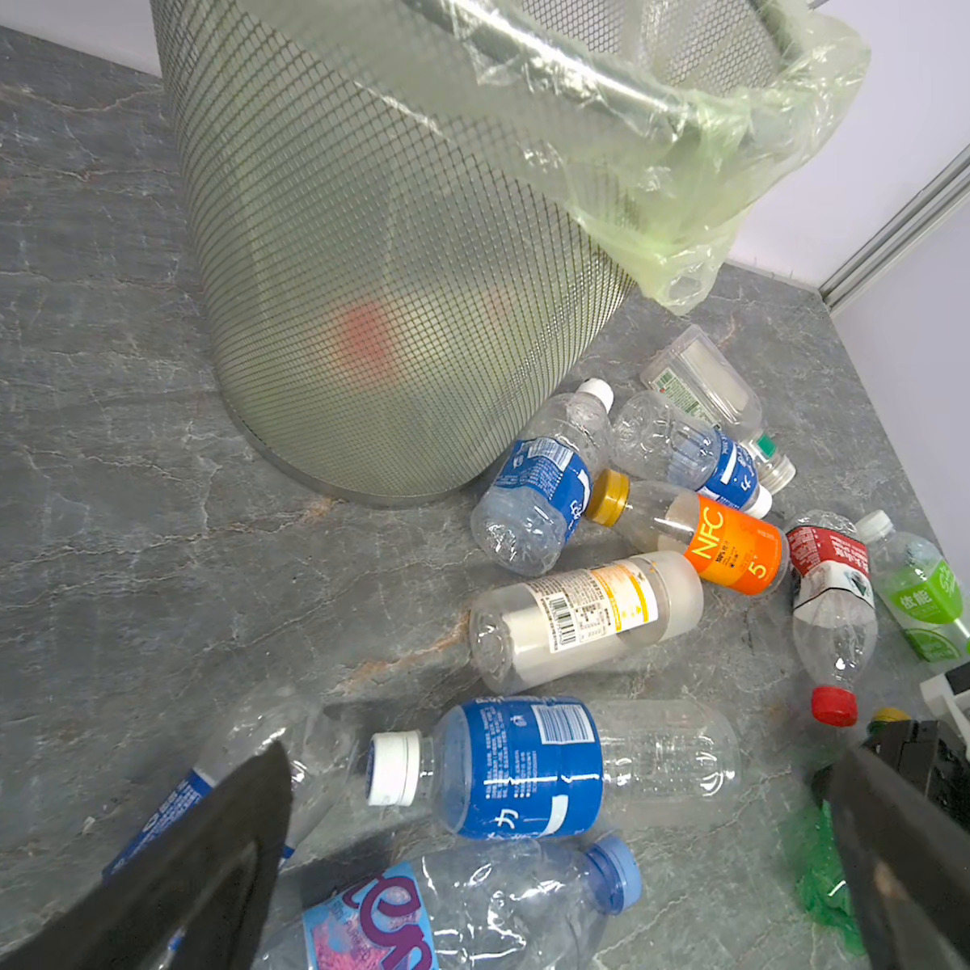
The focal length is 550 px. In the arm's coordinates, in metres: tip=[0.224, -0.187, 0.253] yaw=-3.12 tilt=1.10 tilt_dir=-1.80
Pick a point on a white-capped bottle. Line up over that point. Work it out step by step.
White-capped bottle: at (554, 624)
Where the gripper would land: (326, 837)
Error right in the image ≈ 0.099 m
Error up in the image ≈ 0.097 m
Image right, in the arm's axes = (cos(yaw), sin(yaw)) = (cos(-3.12), sin(-3.12)) = (-1.000, -0.022)
Image up, in the arm's axes = (-sin(yaw), cos(yaw)) = (0.022, -1.000)
Move = error right · image right + error up · image up = 0.099 · (-1.000, -0.022) + 0.097 · (0.022, -1.000) = (-0.097, -0.099) m
Goal = tip + move = (0.224, -0.187) + (-0.097, -0.099) = (0.127, -0.286) m
Distance to move = √((-0.097)² + (-0.099)²) = 0.139 m
Lined up before the move (within 0.02 m)? 0.139 ≥ 0.02, so no
